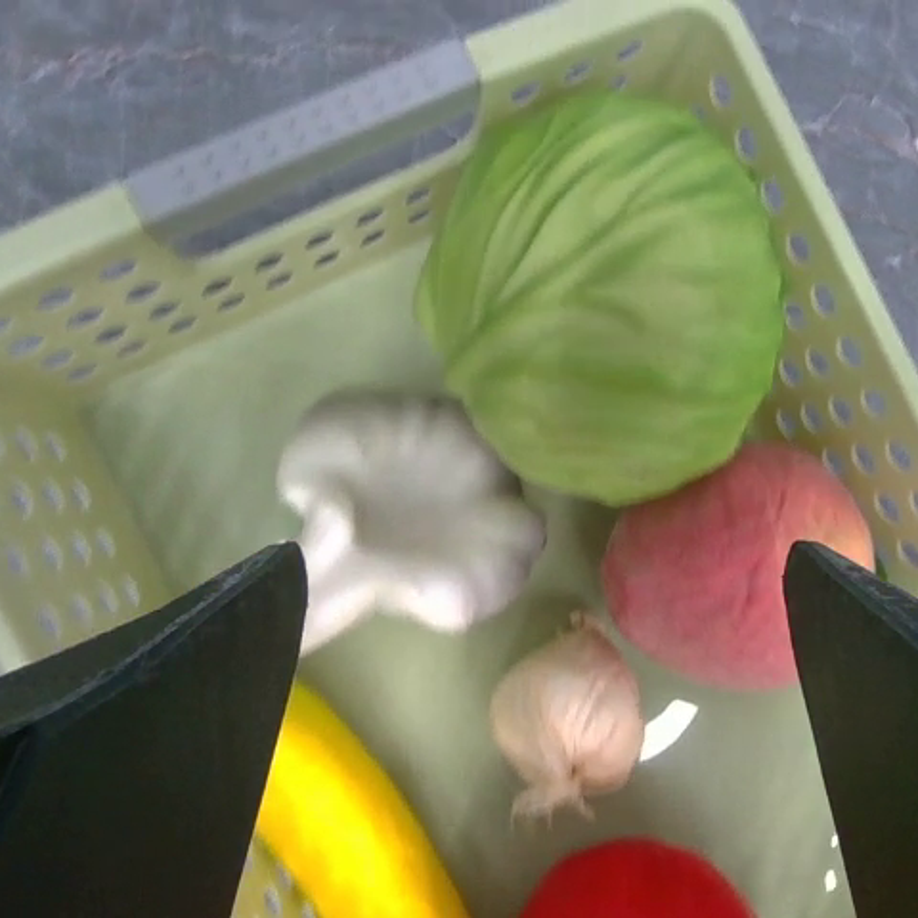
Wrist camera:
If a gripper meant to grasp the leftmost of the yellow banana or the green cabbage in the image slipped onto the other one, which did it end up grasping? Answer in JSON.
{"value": "the green cabbage"}
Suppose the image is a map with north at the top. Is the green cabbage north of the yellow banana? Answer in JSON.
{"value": "yes"}
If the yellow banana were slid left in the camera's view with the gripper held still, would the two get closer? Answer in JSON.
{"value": "no"}
